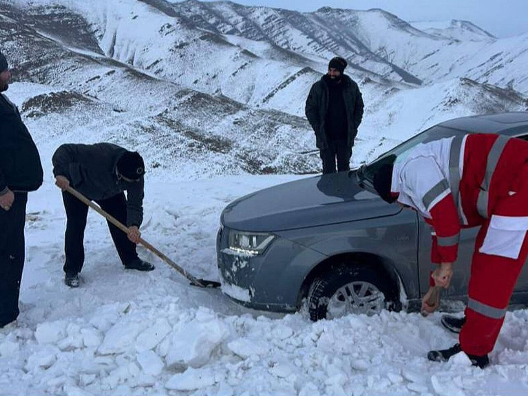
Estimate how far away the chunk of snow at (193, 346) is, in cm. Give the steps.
Edge pixels: (171, 334), (228, 334)
Real size ≈ 34.4 cm
Size in the image = 228 − 171 = 57 px
Focal length ≈ 480 px
Distance from the camera = focal length × real size ÷ size in the image = 480 × 34.4 ÷ 57 = 289.7 cm
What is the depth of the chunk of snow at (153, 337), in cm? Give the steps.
Edge pixels: (136, 350), (169, 323)
Real size ≈ 26.6 cm
Size in the image = √((169 − 136)² + (350 − 323)²) = 43 px
Distance from the camera = focal length × real size ÷ size in the image = 480 × 26.6 ÷ 43 = 296.9 cm
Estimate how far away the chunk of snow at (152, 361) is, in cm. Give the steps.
Edge pixels: (144, 351), (158, 375)
Real size ≈ 16.2 cm
Size in the image = √((158 − 144)² + (375 − 351)²) = 28 px
Distance from the camera = focal length × real size ÷ size in the image = 480 × 16.2 ÷ 28 = 277.7 cm
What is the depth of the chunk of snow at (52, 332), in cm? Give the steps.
Edge pixels: (34, 334), (65, 331)
Real size ≈ 21.0 cm
Size in the image = √((65 − 34)² + (334 − 331)²) = 31 px
Distance from the camera = focal length × real size ÷ size in the image = 480 × 21.0 ÷ 31 = 325.2 cm
